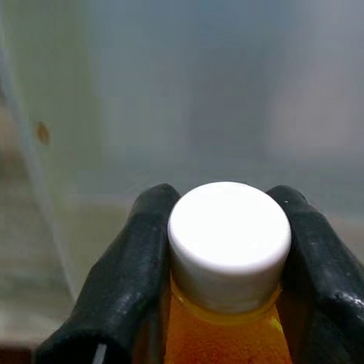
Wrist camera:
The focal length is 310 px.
I'd like to know the distance between point (240,276) and the white cap at (230,235). Give it in centimetres. Round it. Number only.
1
How far from the camera would you say the white cap at (230,235) is? Give it in centimetres. Round it. Number only.
7
Any idea how far point (247,297) is from point (132,248)? Give it in centimetres. Round it. Number only.
3
Give me the depth of point (317,221). Give it in centimetres. Round it. Number only.
7
Find the depth of point (223,346). Give it in centimetres. Round it. Number only.
8
Is point (132,248) out past 3.2 centimeters from the camera? (yes/no)
Yes.
So how far away from us is point (218,287) in this picture? Give it in centimetres. Round it. Number only.
6
